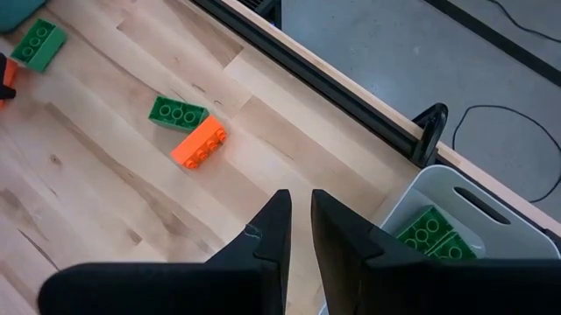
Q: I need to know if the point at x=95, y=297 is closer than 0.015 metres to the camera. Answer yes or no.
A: no
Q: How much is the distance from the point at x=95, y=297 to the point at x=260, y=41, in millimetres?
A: 376 millimetres
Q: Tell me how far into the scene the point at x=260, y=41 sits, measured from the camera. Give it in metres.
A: 0.372 metres
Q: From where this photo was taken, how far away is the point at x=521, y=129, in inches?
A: 47.5 inches
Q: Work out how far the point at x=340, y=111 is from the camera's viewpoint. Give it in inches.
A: 14.2 inches
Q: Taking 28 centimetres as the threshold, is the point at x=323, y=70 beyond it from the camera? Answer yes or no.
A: yes
